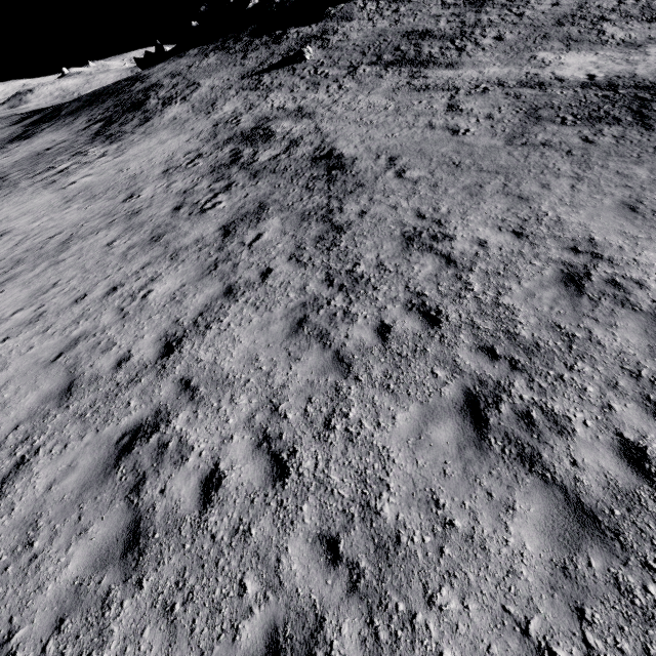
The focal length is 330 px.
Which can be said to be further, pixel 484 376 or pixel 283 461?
pixel 484 376

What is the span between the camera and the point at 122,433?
5.89m

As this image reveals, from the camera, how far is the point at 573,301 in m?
6.51

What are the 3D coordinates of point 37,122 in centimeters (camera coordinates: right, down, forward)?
(-4754, -3362, 5366)

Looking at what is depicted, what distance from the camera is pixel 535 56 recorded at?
73.6 ft

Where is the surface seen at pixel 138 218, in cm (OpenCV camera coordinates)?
(-829, -478, 1438)

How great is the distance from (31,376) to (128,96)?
167 feet

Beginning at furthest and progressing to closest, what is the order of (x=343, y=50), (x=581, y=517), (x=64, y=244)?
1. (x=343, y=50)
2. (x=64, y=244)
3. (x=581, y=517)

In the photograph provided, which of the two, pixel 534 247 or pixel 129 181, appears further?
pixel 129 181

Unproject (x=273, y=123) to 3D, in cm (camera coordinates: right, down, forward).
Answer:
(-386, -1439, 2308)

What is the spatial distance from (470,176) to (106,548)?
14.0 metres

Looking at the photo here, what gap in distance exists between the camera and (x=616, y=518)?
383 cm

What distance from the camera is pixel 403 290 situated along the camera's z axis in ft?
25.1

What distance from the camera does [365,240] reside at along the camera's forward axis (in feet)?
31.9

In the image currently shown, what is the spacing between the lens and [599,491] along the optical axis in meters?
4.05

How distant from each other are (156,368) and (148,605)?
13.9 feet

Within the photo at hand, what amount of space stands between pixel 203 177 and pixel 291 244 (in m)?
10.3

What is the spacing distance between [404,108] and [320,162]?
8114 mm

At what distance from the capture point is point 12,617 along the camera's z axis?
4.06 meters

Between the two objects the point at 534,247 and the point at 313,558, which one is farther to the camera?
the point at 534,247

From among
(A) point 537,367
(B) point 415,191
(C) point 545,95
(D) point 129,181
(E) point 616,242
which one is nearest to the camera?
(A) point 537,367

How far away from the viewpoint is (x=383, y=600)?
3.62 metres

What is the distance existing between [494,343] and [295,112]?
24.7 meters
